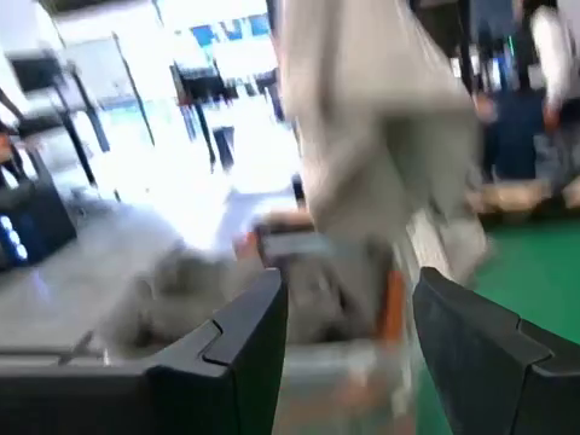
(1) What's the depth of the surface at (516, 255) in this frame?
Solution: 0.58 m
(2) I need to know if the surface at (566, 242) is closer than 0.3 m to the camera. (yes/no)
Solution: no
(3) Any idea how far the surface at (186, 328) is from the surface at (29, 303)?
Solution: 2.72 m
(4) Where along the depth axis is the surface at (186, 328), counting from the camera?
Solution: 0.34 m
